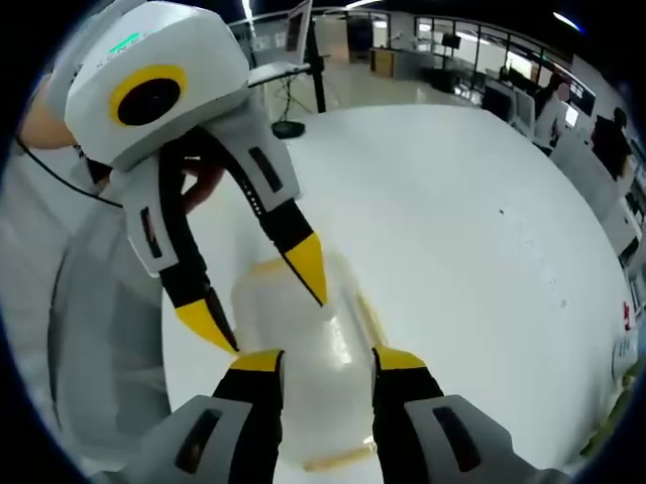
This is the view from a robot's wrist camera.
Give me the depth of the spot at pixel (470, 258). No need to be exact. Answer in a sentence.
It's about 25 centimeters away.
The spot at pixel (365, 370): less than 14 centimeters from camera? (Y/N)
N.
The spot at pixel (315, 130) is how far from the camera? No need to be exact. Answer in a sentence.
The camera is 48 centimeters from the spot at pixel (315, 130).
Which is the more faraway one, the spot at pixel (473, 96) or the spot at pixel (371, 143)? Answer in a sentence.
The spot at pixel (473, 96) is deeper.
